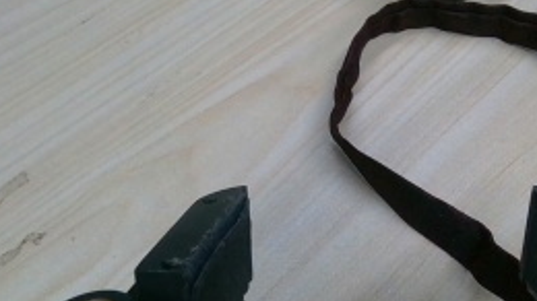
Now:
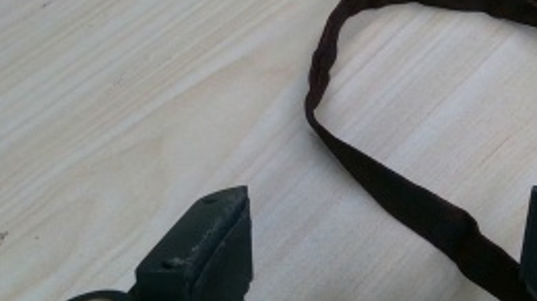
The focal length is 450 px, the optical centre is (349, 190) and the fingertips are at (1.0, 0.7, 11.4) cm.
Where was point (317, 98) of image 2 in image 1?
[341, 114]
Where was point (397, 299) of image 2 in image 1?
out of view
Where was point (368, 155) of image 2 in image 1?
[388, 168]
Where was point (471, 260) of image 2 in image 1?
[486, 269]
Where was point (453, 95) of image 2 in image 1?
[468, 115]
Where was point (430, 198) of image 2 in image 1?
[447, 210]
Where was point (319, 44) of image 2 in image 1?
[343, 63]
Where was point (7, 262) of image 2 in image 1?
[44, 261]
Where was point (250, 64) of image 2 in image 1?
[277, 81]
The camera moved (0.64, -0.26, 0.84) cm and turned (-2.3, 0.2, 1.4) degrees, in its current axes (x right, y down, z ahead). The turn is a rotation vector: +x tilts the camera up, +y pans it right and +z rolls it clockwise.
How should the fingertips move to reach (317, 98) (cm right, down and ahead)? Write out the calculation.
Match in image 1: (341, 114)
Lens distortion: small
With the camera's turn undone = (341, 114) rotated by (2.3, -0.2, -1.4) degrees = (337, 96)
Parallax in x = 337 - 317 = 20 px
Pixels from centre = 337 - 349 = -12 px
Depth = (focal length × move right - pixels from centre × move ahead) / parallax = (450 × 0.64 - (-12) × 0.84) / 20 = (288 - (-10.08)) / 20 = 298.08 / 20 = 14.9 cm
Right of the camera = (x - centre x) × depth / focal length = (317 - 349) × 14.9 / 450 = -1.1 cm
Down from the camera = (y - centre y) × depth / focal length = (98 - 190) × 14.9 / 450 = -3.0 cm
From the fingertips = (right, down, depth) - fingertips = (-1.1, -3.0, 14.9) - (1.0, 0.7, 11.4) = (-2.1, -3.7, 3.5) cm
Between the fingers? no
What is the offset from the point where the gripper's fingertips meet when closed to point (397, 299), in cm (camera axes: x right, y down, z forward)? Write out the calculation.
Match in image 1: out of view, so can't triangulate
Depth ≈ 12.9 cm
Right of the camera = (x - centre x) × depth / focal length = (397 - 349) × 12.9 / 450 = 1.4 cm
Down from the camera = (y - centre y) × depth / focal length = (299 - 190) × 12.9 / 450 = 3.1 cm
From the fingertips = (right, down, depth) - fingertips = (1.4, 3.1, 12.9) - (1.0, 0.7, 11.4) = (0.4, 2.4, 1.5) cm
Between the fingers? no
